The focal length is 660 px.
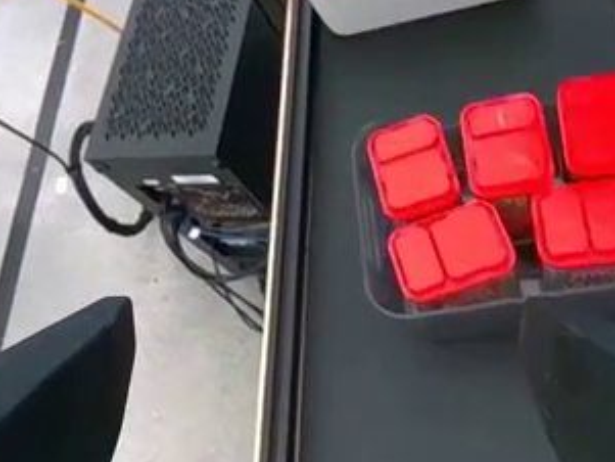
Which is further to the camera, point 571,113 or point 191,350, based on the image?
point 191,350

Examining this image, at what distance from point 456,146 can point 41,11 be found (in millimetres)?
2143

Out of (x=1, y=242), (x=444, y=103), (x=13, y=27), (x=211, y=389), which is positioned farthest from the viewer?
(x=13, y=27)

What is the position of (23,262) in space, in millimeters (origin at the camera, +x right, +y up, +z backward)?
(-769, -86, -1746)

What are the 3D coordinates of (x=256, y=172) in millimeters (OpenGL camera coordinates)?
(-81, 90, -1020)

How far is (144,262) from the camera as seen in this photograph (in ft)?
5.262

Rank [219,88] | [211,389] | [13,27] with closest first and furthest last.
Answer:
[219,88]
[211,389]
[13,27]

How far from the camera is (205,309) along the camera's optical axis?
4.886 feet

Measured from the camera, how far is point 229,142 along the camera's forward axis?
964 mm

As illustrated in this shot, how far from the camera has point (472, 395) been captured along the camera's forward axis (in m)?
0.432

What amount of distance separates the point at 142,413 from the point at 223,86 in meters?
0.799

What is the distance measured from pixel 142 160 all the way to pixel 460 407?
700 mm

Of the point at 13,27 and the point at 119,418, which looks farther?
the point at 13,27

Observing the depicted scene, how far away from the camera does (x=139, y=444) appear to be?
1.406m

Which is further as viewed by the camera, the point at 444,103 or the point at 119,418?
the point at 444,103

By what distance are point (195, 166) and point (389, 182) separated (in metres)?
0.606

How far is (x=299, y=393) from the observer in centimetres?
46.6

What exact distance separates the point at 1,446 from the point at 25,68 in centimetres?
229.0

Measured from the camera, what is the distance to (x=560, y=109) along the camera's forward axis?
0.398 metres

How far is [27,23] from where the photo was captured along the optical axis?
2196 mm

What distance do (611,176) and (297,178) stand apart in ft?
0.766

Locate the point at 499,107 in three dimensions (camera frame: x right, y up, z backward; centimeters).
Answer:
(11.6, 7.6, -41.0)

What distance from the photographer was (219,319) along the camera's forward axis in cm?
146.7
